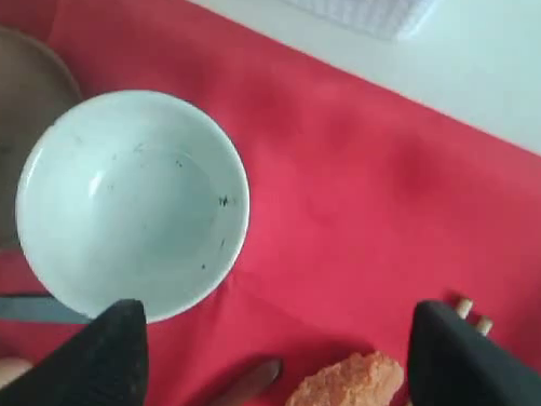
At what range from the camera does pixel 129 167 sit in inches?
13.25

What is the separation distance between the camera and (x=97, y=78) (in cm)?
34.5

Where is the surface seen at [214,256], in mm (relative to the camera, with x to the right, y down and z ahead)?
(-33, 31, 312)

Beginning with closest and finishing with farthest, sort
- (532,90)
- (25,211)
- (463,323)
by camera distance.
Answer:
(463,323) → (25,211) → (532,90)

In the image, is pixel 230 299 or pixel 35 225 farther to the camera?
pixel 230 299

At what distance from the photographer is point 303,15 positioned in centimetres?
34.2

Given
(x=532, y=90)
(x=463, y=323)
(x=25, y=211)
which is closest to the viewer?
(x=463, y=323)

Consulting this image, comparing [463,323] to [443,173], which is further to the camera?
[443,173]

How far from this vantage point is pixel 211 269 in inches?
11.91

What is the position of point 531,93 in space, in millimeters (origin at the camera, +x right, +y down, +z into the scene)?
(159, -67, 324)

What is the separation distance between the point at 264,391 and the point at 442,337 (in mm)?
247

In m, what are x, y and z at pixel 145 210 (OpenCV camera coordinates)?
(-0.079, 0.004, 0.336)

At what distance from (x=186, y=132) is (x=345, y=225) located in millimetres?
110

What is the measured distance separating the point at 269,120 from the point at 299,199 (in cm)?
5.3

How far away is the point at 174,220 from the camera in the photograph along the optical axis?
333 mm

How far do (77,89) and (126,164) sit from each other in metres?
0.057

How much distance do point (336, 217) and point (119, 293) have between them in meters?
0.135

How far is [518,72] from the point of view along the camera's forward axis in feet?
1.067

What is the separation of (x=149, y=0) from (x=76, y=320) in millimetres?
208

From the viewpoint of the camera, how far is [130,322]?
105 mm

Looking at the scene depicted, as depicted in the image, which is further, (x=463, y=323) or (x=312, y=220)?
(x=312, y=220)

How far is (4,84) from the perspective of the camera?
34.5cm

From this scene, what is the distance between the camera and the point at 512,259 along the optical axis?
0.310 metres
